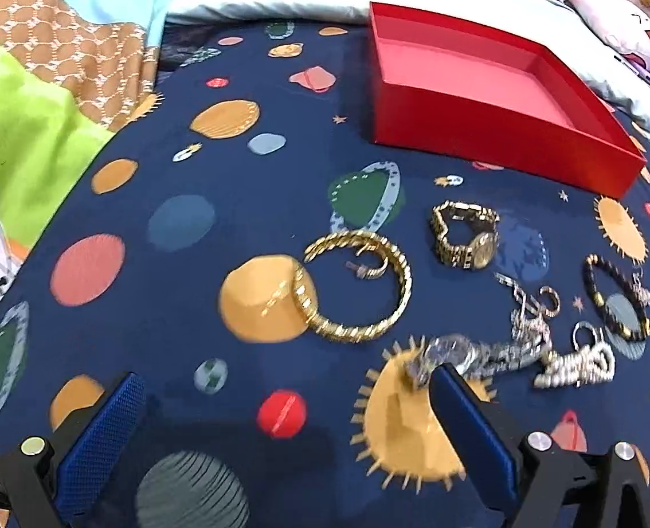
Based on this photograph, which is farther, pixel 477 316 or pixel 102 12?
pixel 102 12

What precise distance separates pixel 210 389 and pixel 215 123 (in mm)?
196

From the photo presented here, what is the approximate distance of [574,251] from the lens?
0.20 metres

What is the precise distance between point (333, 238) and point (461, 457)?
0.408 ft

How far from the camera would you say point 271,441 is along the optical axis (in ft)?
0.43

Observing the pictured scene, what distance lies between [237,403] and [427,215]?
0.484 ft

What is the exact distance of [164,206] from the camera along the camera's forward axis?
195 mm

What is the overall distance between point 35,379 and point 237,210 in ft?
0.49

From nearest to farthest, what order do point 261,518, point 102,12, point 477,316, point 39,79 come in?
point 261,518, point 477,316, point 39,79, point 102,12

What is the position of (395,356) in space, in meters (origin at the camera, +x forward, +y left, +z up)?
(0.156, -0.033, -0.042)

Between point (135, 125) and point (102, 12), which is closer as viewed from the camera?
point (135, 125)

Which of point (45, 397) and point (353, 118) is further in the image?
point (353, 118)

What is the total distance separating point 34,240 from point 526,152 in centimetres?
39.4

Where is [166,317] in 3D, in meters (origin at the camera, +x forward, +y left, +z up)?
(0.156, 0.076, -0.026)

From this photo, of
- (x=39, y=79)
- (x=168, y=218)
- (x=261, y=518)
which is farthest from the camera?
(x=39, y=79)

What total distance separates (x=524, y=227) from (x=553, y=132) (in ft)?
0.24

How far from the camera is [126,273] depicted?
0.17 m

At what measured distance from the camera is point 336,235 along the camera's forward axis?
0.18 metres

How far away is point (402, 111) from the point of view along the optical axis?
0.687 ft

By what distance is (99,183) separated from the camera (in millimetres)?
205

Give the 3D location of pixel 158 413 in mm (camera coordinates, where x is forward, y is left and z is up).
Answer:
(131, 71, -65)

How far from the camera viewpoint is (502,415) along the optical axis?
0.266ft

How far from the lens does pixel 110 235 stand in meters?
0.18
